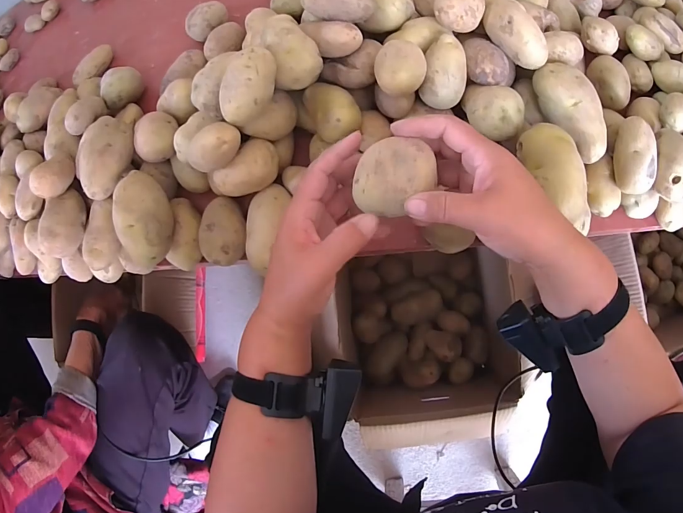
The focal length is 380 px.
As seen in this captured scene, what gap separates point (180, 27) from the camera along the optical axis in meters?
0.475

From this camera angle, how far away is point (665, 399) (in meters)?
0.215

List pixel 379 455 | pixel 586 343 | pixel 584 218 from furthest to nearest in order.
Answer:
pixel 379 455 → pixel 584 218 → pixel 586 343

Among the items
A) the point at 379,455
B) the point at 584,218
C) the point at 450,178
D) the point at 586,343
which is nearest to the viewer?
the point at 586,343

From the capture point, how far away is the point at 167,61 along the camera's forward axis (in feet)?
1.547

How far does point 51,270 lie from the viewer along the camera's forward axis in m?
0.422

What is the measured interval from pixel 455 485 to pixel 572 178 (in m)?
0.758

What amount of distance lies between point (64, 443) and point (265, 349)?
0.385 meters

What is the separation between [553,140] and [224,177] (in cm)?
31.7

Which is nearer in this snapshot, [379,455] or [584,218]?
[584,218]

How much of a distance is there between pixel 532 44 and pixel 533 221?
196 mm

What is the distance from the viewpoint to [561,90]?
303 millimetres

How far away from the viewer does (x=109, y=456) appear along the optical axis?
1.461ft

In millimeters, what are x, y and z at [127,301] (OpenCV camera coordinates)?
(-384, 83, 605)

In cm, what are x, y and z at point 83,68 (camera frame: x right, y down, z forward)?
(-41.0, -28.6, 44.3)

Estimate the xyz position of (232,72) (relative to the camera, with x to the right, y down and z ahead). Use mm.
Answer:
(-98, -159, 297)

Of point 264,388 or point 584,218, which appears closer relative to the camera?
point 264,388

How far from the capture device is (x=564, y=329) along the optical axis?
0.257 meters

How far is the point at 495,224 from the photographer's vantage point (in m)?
0.237

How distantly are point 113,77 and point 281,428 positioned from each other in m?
0.473

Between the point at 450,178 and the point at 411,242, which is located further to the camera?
the point at 411,242

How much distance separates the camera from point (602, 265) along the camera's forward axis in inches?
8.99

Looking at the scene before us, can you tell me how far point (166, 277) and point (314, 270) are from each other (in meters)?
0.477
